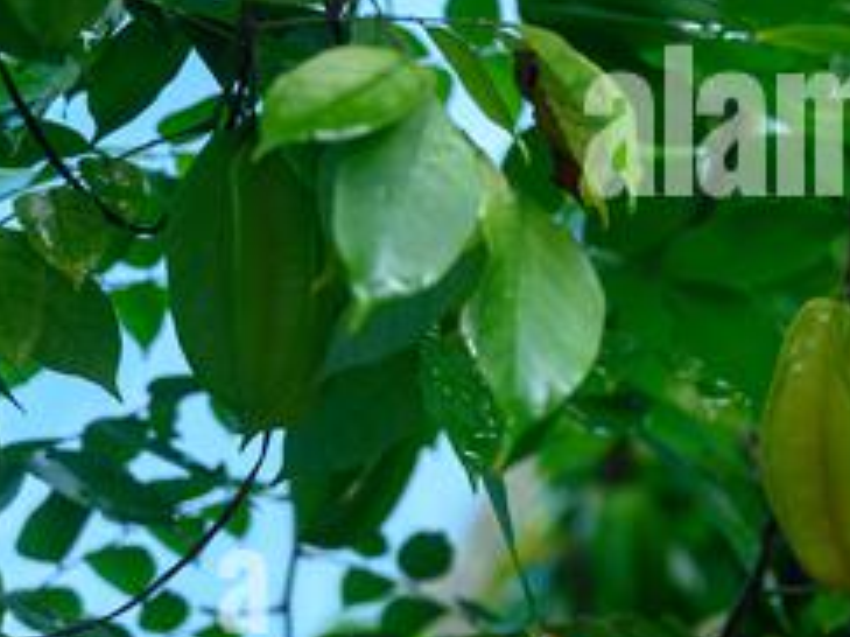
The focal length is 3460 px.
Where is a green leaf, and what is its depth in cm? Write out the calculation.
Pixel: (533, 313)
Opposite edges: (526, 201), (536, 421)
Span in pixels = sqrt((536 - 526)^2 + (421 - 201)^2) = 220 px
True span: about 5.4 cm
Distance from the camera = focal length * true span / span in pixels = 3460 * 5.4 / 220 = 84.9 cm
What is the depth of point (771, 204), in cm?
126.8
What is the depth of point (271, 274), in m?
0.947
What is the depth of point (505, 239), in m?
0.861
